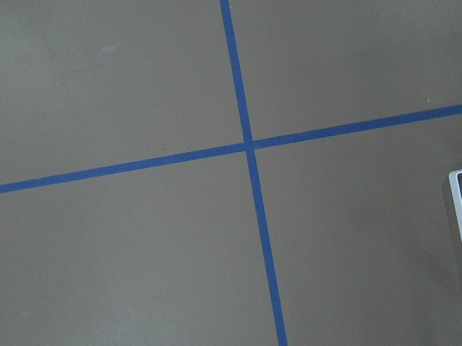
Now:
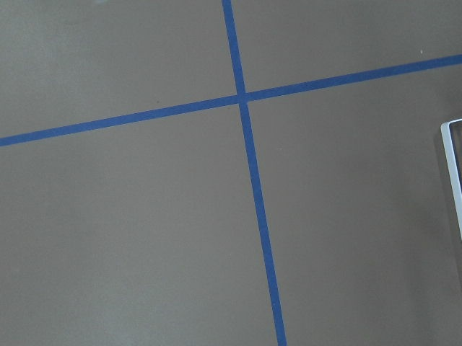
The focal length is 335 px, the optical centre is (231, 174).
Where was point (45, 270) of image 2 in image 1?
[54, 316]
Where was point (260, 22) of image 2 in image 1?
[266, 71]
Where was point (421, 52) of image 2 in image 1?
[428, 100]
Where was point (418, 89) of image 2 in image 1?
[425, 137]
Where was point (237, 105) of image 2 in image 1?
[244, 153]
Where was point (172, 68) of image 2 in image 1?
[179, 115]
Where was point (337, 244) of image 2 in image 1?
[345, 292]
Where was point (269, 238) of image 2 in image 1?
[277, 285]
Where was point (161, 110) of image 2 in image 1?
[168, 157]
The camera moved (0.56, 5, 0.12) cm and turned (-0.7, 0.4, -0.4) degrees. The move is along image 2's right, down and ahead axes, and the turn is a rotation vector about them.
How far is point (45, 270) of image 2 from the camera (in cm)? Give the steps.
Same point in image 1: (54, 316)
Lens distortion: small
With the camera's turn undone = (54, 316) rotated by (0.7, -0.4, 0.4) degrees = (51, 310)
Parallax in y = 310 − 270 = 40 px
Pixels from centre = 310 − 174 = 136 px
Depth = (focal length × move down − pixels from centre × move ahead) / parallax = (335 × 5 − 136 × 0.12) / 40 = (1675 − 16.32) / 40 = 1658.68 / 40 = 41.5 cm
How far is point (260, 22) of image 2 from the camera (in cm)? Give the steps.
Same point in image 1: (266, 71)
Lens distortion: small
With the camera's turn undone = (266, 71) rotated by (0.7, -0.4, 0.4) degrees = (265, 67)
Parallax in y = 67 − 22 = 45 px
Pixels from centre = 67 − 174 = -107 px
Depth = (focal length × move down − pixels from centre × move ahead) / parallax = (335 × 5 − (-107) × 0.12) / 45 = (1675 − (-12.84)) / 45 = 1687.84 / 45 = 37.5 cm
